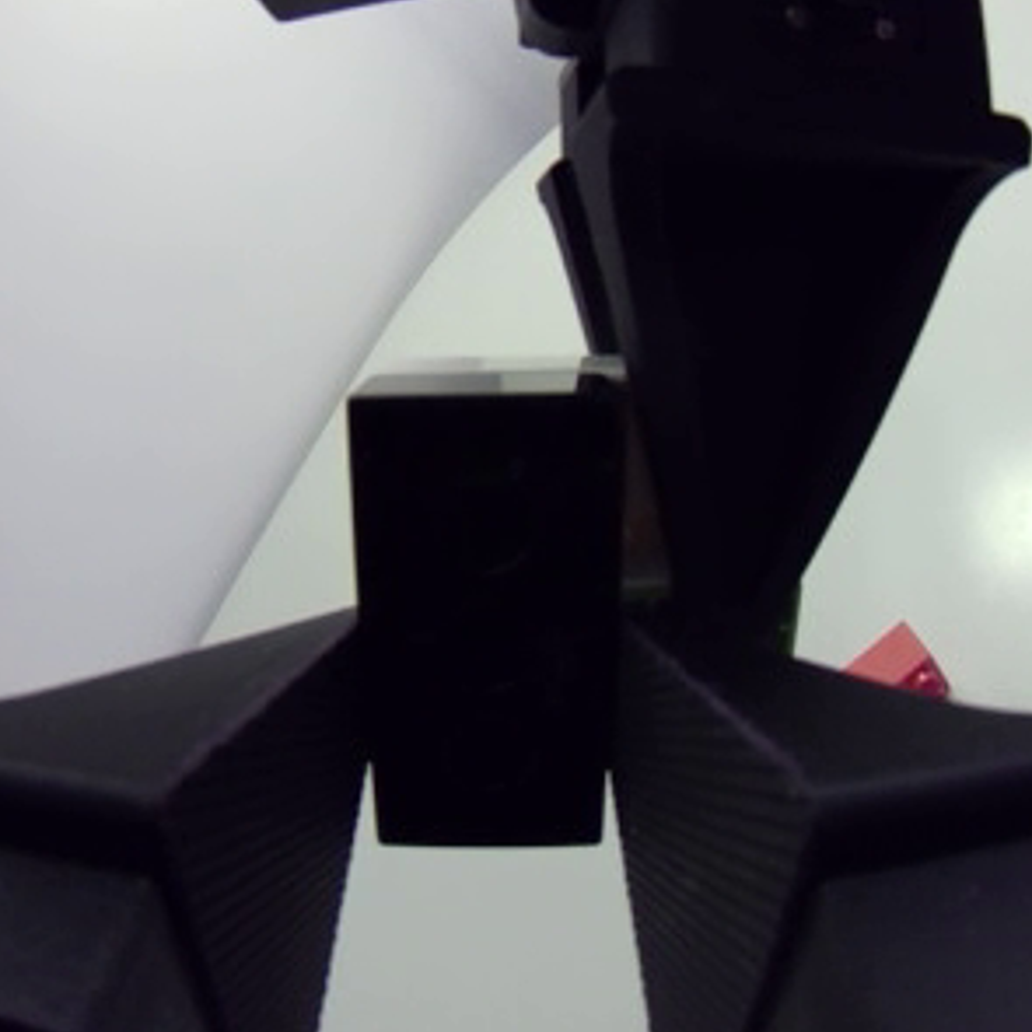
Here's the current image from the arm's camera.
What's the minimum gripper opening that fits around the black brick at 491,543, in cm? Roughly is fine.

Around 3 centimetres.

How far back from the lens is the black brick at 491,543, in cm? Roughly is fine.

Around 9 centimetres.

